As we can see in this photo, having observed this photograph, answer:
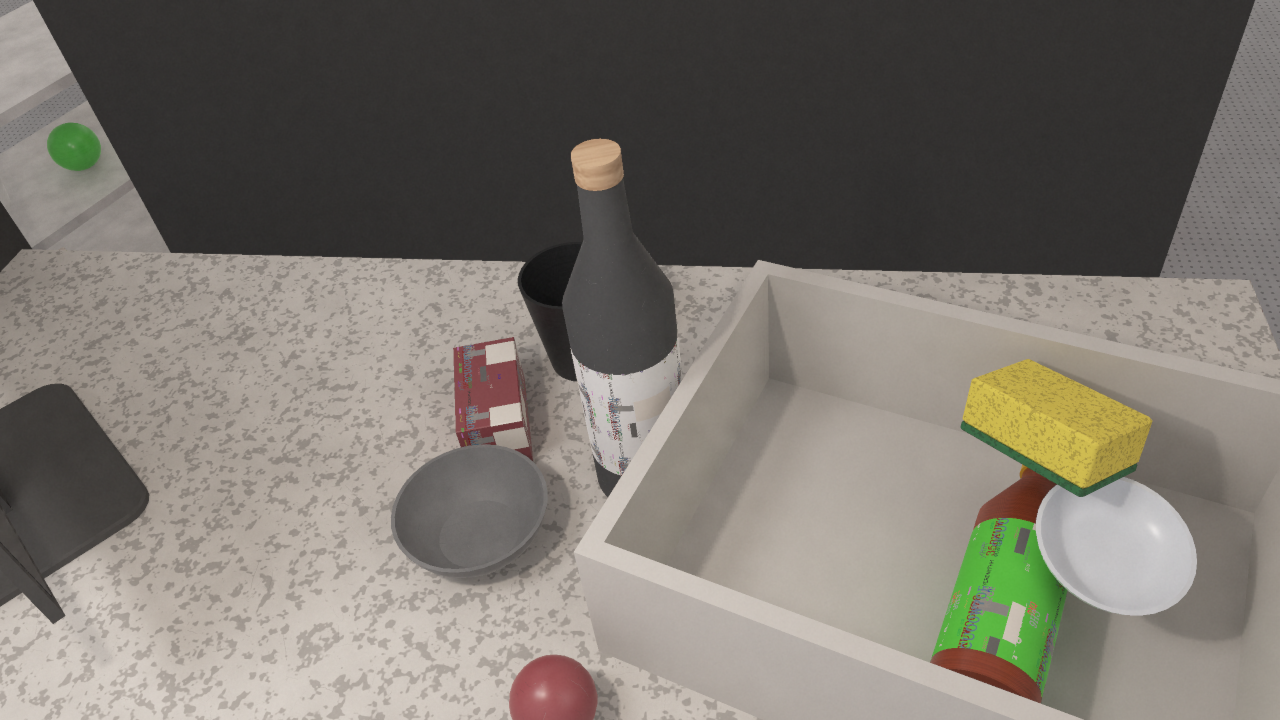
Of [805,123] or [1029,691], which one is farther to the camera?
[805,123]

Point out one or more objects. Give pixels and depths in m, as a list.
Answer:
- sponge (1055,426): 0.624 m

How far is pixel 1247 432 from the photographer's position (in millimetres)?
673

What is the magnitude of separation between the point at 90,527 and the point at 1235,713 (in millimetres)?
839

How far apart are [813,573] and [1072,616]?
0.572 ft

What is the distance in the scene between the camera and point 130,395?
92.9 centimetres

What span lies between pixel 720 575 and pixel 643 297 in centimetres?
22.0

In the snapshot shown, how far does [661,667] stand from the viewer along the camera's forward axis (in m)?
0.664

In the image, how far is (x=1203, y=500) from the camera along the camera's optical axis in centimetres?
72.8

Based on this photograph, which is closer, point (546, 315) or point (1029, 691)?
point (1029, 691)

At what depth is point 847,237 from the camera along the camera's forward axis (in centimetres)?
120.0

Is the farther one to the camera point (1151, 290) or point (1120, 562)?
point (1151, 290)

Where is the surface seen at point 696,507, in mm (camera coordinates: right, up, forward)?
(43, -114, 766)

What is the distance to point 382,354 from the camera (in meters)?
0.935

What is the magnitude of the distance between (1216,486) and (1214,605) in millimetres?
92

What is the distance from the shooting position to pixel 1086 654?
0.653 meters

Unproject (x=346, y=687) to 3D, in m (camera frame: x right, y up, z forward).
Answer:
(-0.204, -0.228, 0.692)

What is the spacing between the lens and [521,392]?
82.8 cm
